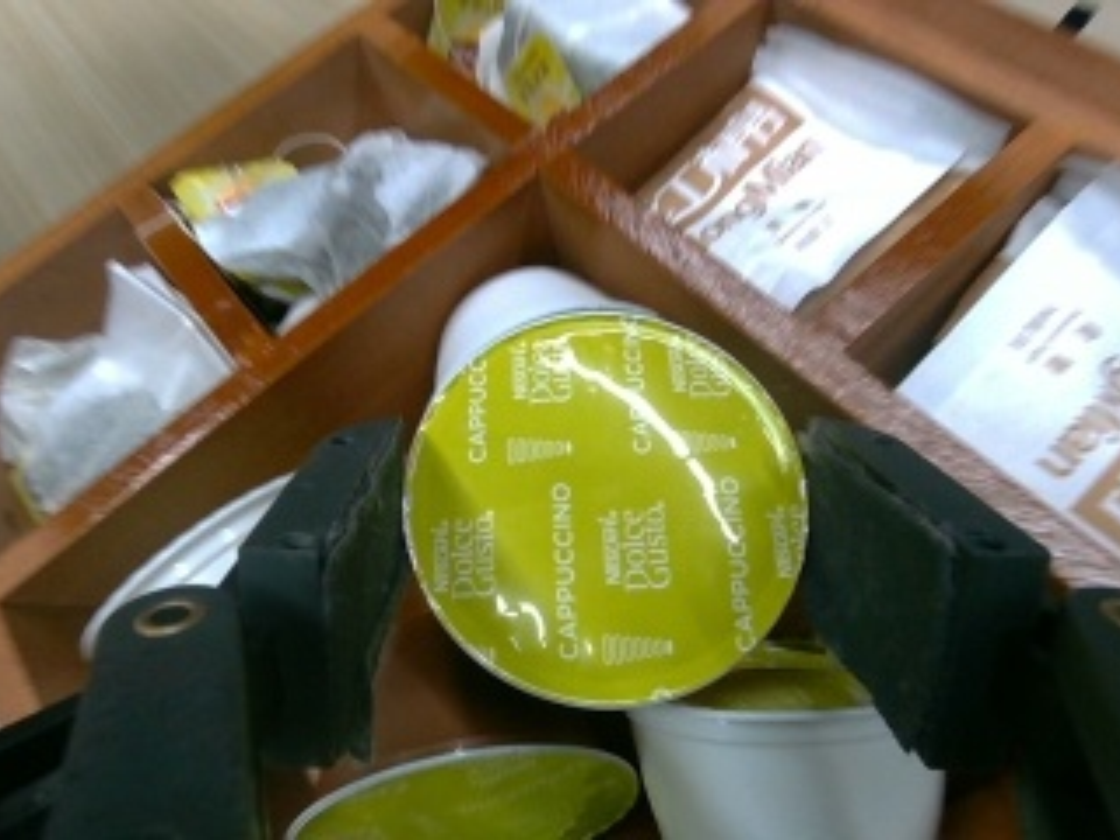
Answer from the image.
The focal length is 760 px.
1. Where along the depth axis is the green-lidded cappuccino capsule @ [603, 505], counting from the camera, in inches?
about 3.4 inches
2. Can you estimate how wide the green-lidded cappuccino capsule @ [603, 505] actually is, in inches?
about 1.9 inches
